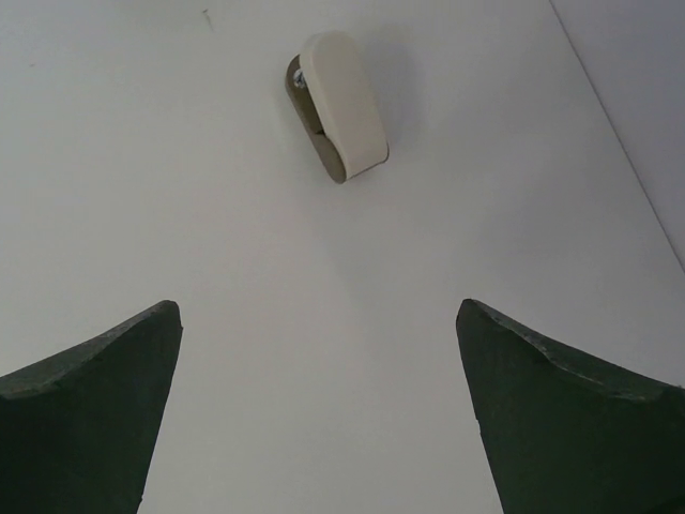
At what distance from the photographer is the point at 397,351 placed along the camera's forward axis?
0.253 meters

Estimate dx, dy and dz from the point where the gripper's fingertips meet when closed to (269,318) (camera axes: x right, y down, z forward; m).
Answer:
(-0.030, 0.014, 0.086)

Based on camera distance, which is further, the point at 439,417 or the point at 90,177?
the point at 439,417

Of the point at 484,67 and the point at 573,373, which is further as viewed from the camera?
the point at 484,67

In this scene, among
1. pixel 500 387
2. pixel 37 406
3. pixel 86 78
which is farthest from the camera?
pixel 86 78

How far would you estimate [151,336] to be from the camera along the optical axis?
120 mm

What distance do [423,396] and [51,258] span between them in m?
0.202

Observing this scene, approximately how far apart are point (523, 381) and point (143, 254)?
0.181m

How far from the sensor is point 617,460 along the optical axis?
72mm

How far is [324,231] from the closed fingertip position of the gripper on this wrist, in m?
0.096

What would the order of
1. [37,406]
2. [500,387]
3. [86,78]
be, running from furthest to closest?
[86,78] > [500,387] > [37,406]

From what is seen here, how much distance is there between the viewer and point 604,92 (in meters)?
0.272

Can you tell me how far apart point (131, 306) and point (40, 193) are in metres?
0.067

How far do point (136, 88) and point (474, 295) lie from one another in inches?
8.13

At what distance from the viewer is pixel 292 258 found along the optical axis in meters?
0.237

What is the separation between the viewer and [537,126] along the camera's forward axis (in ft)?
0.884

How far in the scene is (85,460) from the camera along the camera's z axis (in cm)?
8.6

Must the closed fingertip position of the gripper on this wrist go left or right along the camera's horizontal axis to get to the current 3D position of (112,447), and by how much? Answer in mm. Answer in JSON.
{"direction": "left", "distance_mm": 42}

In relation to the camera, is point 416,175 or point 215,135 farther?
point 416,175

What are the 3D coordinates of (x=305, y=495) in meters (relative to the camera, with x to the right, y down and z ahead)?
(-0.020, 0.127, 0.243)

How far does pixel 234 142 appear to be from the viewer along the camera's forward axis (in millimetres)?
227

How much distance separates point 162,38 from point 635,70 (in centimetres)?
24.5

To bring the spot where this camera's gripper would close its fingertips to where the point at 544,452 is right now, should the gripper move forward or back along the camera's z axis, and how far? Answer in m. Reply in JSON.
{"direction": "back", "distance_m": 0.055}

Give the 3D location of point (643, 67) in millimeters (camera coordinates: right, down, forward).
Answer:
(157, -99, 244)

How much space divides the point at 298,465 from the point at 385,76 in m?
0.211

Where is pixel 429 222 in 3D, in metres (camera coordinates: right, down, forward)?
(0.048, -0.019, 0.255)

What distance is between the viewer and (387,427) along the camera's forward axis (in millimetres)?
253
